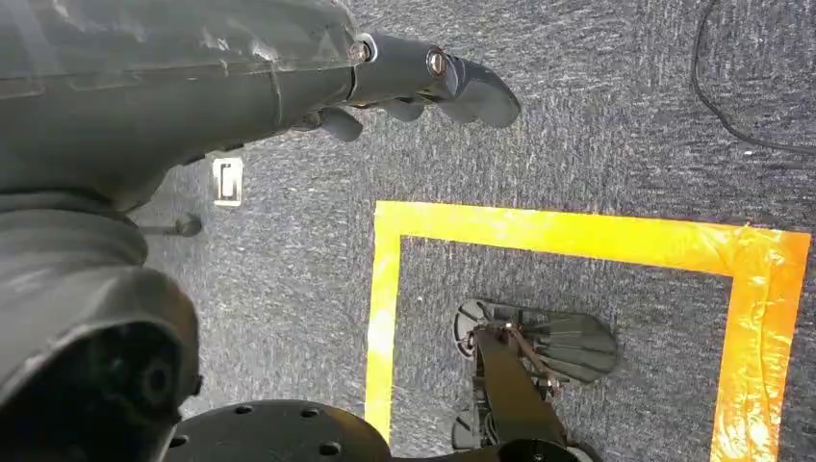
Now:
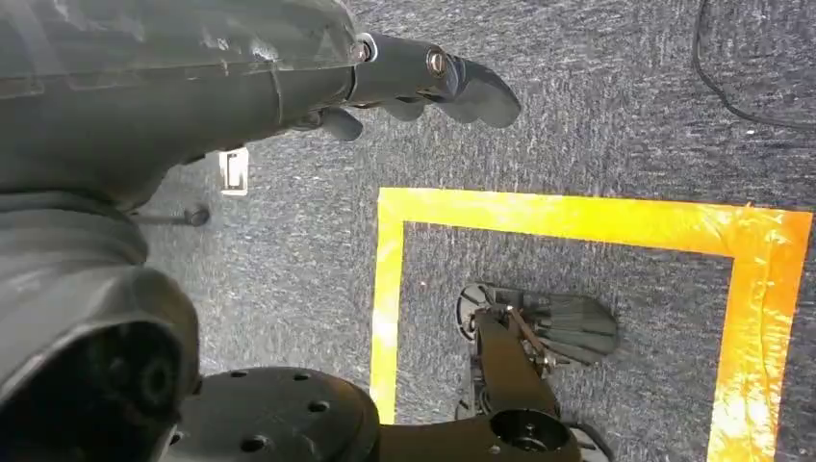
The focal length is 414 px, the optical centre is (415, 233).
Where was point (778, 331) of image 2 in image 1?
[778, 351]
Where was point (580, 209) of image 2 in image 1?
[579, 226]
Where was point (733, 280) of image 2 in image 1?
[733, 299]
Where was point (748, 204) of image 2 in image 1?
[746, 224]
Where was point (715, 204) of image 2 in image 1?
[714, 223]
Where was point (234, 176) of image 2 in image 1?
[227, 187]
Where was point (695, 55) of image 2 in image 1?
[693, 75]
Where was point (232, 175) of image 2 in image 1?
[225, 186]
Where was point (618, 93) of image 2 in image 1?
[617, 112]
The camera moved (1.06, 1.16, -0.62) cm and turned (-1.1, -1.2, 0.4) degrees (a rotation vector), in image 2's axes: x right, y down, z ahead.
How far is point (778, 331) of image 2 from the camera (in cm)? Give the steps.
Match in image 1: (778, 351)
Lens distortion: small
Corrected for the turn = (778, 351) rotated by (1.1, 1.2, -0.4) degrees = (792, 342)
Disparity in x = 792 - 778 = 14 px
Pixels from centre = 792 - 415 = 377 px
Depth = (focal length × move right - pixels from centre × move ahead) / disparity = (414 × 1.06 - 377 × (-0.62)) / 14 = (438.84 - (-233.74)) / 14 = 672.58 / 14 = 48.0 cm
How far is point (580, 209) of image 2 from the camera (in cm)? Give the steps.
Match in image 1: (579, 226)
Lens distortion: small
Corrected for the turn = (579, 226) rotated by (1.1, 1.2, -0.4) degrees = (589, 217)
Disparity in x = 589 - 580 = 9 px, too small to triangulate
Depth by eye ≈ 59.6 cm
